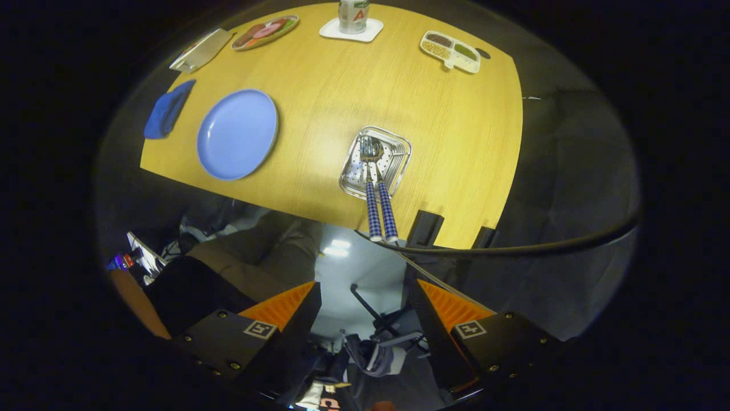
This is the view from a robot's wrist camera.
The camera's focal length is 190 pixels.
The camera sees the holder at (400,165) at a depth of 12.7 in.
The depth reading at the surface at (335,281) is 42.7 in.
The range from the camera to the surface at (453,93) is 11.0 in.
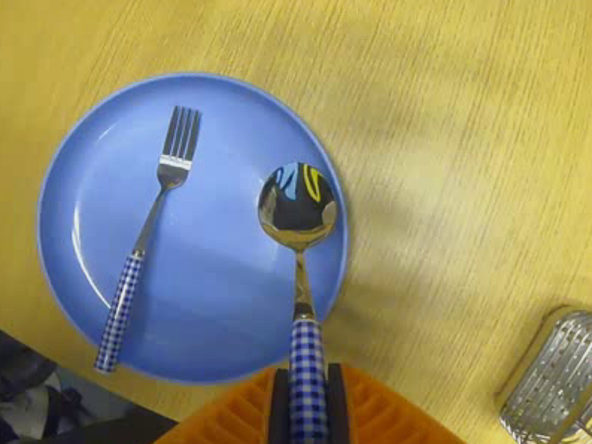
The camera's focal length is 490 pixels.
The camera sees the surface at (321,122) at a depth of 12.1 in.
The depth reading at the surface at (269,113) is 11.5 in.
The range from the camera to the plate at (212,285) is 12.3 in.
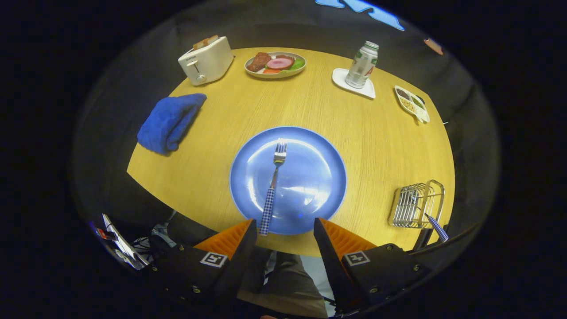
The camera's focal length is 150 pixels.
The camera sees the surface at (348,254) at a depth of 2.7 in.
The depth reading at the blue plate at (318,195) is 9.8 in.
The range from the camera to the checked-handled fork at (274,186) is 9.6 in.
